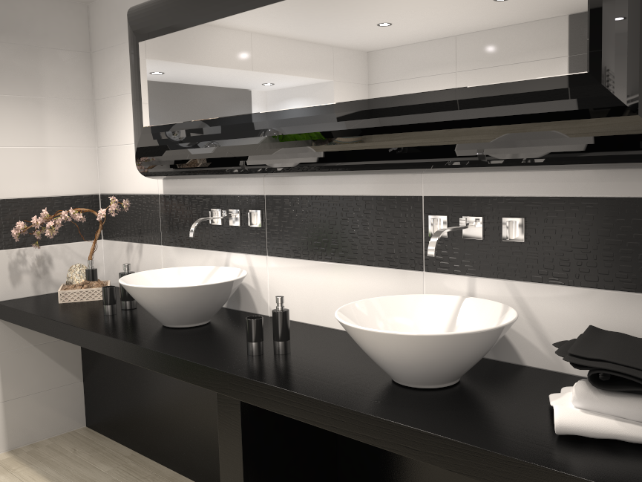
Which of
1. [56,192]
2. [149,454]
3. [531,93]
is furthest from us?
[56,192]

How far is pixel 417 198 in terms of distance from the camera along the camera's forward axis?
2.40m

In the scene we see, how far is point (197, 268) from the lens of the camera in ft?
10.5

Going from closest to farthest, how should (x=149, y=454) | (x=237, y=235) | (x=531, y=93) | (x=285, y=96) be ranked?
(x=531, y=93)
(x=285, y=96)
(x=237, y=235)
(x=149, y=454)

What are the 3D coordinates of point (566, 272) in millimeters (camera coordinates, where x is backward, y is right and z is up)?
(-2048, 764, -97)

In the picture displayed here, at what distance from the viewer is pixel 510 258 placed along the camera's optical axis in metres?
2.17

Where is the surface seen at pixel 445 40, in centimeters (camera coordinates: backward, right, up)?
(-196, 37, 60)

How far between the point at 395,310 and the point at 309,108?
0.79 meters

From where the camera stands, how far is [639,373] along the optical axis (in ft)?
5.02

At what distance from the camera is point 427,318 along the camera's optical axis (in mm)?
2260

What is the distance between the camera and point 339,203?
267 cm

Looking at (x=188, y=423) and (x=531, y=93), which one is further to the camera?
(x=188, y=423)

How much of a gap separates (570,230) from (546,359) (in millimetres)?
424

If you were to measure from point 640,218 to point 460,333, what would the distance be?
630 millimetres

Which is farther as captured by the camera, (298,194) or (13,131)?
(13,131)

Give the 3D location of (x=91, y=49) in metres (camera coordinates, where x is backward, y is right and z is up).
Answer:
(-3.90, -1.36, 1.14)

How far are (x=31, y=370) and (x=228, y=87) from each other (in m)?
2.15

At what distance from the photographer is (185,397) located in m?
3.24

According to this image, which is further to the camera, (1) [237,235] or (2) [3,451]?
(2) [3,451]

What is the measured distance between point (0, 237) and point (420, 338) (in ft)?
8.92

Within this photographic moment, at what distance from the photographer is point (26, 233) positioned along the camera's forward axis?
3.59m

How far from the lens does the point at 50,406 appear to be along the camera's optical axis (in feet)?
12.6

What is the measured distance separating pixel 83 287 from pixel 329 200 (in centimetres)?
163
